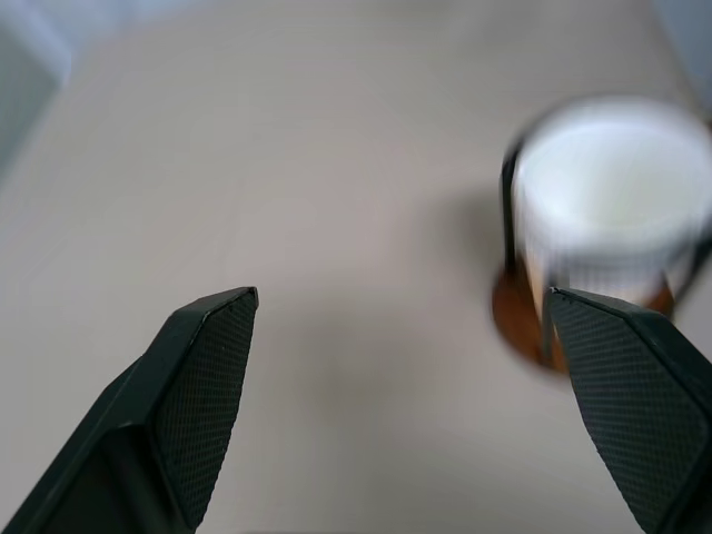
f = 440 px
Prompt: What's the camera's distance to the spot at (x=194, y=505)? Use a full sentence.
Response: The z-distance from the camera to the spot at (x=194, y=505) is 6.8 cm.

Prompt: I want the one farther from the camera, the spot at (x=672, y=471) or the spot at (x=540, y=158). Use a full sentence.
Response: Comparing the spot at (x=540, y=158) and the spot at (x=672, y=471), the more distant object is the spot at (x=540, y=158).

Prompt: How far back from the lens is the spot at (x=671, y=508)? Use a full sentence.
Response: In this image, the depth of the spot at (x=671, y=508) is roughly 6.4 cm.

Prompt: I need to know: is the spot at (x=668, y=404) over 12 cm from the camera? Yes or no?
Response: No

Prompt: What depth would a depth sensor at the camera report for the spot at (x=238, y=322)? Use a full sentence.
Response: From the lens, the spot at (x=238, y=322) is about 9.2 cm away.

Prompt: Depth to the spot at (x=217, y=327), please. Use a full sentence.
Response: The spot at (x=217, y=327) appears at a camera distance of 7.9 cm.

Prompt: Length of the straight line joining the spot at (x=672, y=471) and the spot at (x=238, y=322)? Reply in plain English.
Response: Straight-line distance, the spot at (x=672, y=471) to the spot at (x=238, y=322): 7.9 cm.

